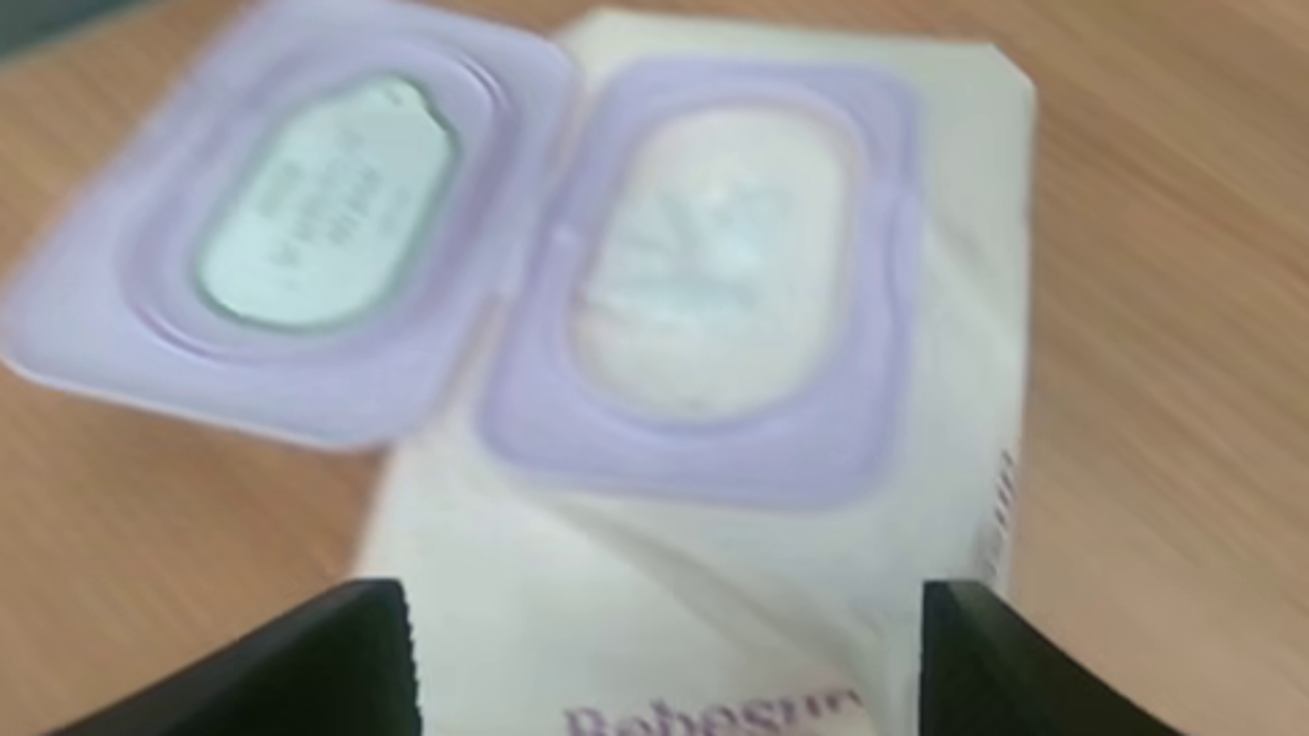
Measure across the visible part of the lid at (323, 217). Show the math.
Actual span ≈ 7.3 cm
Opposite edges: (112, 163), (512, 267)
Span in the image = √((512 − 112)² + (267 − 163)²) = 413 px
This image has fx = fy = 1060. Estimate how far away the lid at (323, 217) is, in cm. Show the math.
Distance from the camera = focal length × actual span / span in the image = 1060 × 7.3 / 413 = 18.7 cm
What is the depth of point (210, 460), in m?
0.234
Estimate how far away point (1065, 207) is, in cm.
31.2
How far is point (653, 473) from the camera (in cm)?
16.2
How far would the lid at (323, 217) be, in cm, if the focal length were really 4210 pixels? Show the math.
Distance from the camera = focal length × actual span / span in the image = 4210 × 7.3 / 413 = 74.4 cm
